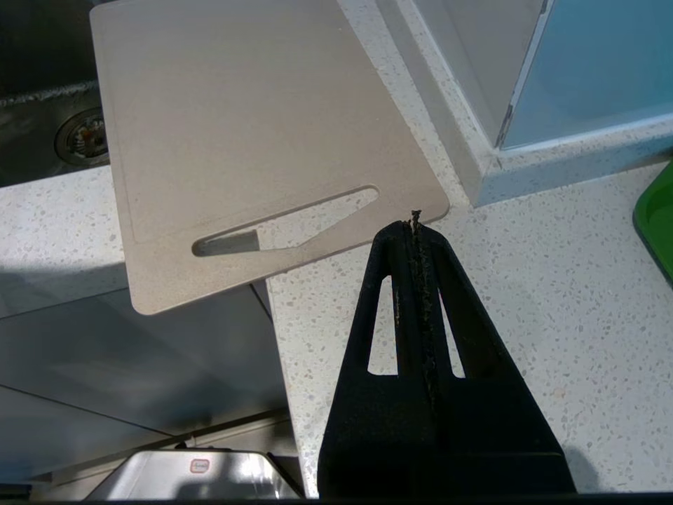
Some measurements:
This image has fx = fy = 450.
<question>i need the depth for the point at (287, 459)
Give it in cm. Roughly is fine.</question>
<answer>Around 88 cm</answer>
<question>Compute the depth of the point at (106, 85) in camera coordinates. Give it in cm. Roughly is fine.</question>
<answer>Around 44 cm</answer>
<question>depth from camera for the point at (118, 305)
Give it in cm. Roughly is fine.</question>
<answer>Around 41 cm</answer>
